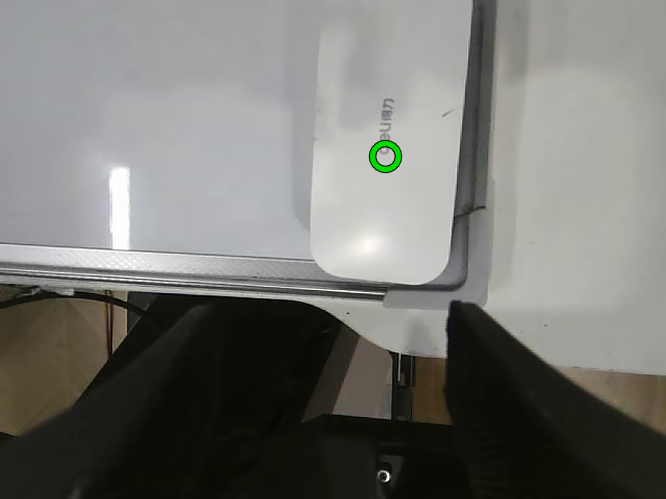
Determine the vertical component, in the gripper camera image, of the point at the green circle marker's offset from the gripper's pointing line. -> up: 0.014 meters
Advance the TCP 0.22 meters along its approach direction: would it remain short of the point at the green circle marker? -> no
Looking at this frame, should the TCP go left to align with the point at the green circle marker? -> no
